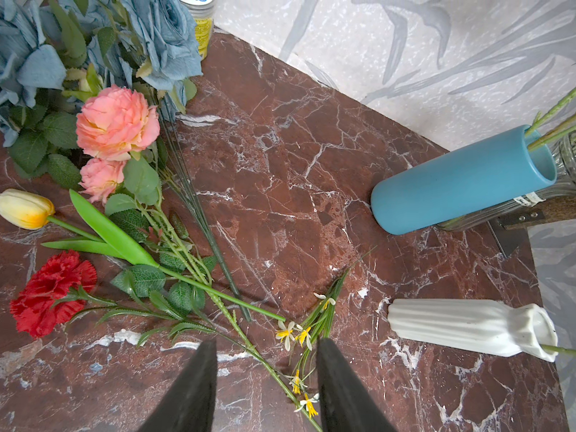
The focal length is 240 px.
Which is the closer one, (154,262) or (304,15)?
(154,262)

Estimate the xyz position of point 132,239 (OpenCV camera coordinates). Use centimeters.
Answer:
(-17.2, 2.4, 25.2)

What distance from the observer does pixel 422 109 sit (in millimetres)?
572

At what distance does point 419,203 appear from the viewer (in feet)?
1.284

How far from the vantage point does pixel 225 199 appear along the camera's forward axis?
0.344 metres

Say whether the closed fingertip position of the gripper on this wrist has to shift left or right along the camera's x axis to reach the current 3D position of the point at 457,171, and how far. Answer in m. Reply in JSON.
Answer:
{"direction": "right", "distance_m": 0.233}

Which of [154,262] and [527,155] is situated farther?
[527,155]

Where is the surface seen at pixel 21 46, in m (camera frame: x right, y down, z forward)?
(-0.231, -0.137, 0.188)

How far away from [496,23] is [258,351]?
596mm

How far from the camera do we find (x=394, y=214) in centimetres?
42.9

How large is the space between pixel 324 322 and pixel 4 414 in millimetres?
344

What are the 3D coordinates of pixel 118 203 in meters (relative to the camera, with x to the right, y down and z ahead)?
(-0.185, -0.012, 0.248)

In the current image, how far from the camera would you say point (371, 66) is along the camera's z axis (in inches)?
19.41

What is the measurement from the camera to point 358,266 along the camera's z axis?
424 millimetres

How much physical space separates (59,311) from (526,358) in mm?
844

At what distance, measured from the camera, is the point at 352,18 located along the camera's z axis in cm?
42.0

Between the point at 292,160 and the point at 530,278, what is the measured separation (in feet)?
2.282

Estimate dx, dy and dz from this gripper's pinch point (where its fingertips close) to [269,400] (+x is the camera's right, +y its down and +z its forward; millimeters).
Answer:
(-17, 168, 210)

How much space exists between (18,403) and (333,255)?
394 millimetres

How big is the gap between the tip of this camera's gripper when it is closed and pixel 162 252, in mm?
229

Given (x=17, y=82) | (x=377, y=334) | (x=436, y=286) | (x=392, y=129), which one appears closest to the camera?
(x=17, y=82)

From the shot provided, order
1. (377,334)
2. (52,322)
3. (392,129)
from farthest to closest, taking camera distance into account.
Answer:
(392,129) → (377,334) → (52,322)

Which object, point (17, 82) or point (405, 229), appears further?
point (405, 229)

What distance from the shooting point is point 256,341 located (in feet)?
1.038

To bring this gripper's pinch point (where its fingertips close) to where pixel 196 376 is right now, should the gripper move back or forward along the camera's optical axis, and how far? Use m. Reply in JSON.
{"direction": "back", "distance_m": 0.024}

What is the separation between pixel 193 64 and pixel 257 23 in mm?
245

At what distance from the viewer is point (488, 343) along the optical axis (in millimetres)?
305
